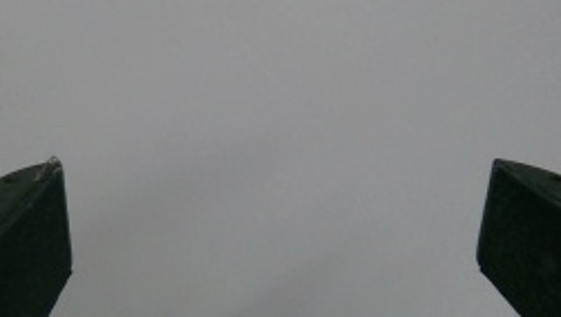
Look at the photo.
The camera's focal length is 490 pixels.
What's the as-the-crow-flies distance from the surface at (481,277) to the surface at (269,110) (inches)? ~4.5 inches.
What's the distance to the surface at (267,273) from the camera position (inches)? ~6.9 inches.
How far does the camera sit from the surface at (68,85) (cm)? ~24.0 centimetres.
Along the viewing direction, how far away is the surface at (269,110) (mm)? ~234 millimetres.
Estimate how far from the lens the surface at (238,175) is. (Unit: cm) ~20.6 centimetres.
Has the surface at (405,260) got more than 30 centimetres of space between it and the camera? No.
